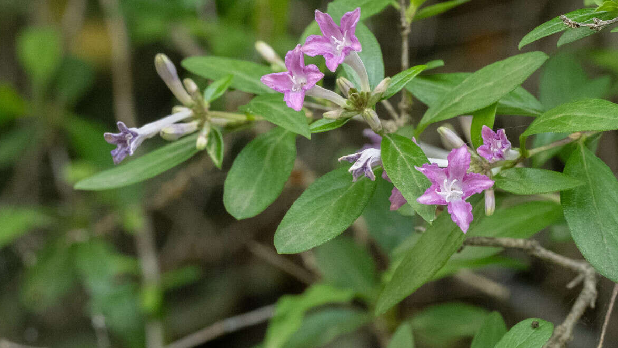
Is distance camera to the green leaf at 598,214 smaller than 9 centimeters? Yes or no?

No

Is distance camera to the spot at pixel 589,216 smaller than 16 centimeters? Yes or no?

No

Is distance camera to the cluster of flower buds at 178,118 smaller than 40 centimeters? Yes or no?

Yes

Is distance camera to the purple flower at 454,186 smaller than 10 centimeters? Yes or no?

No

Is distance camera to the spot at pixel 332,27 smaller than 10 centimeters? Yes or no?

No

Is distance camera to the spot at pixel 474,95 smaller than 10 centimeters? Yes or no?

No

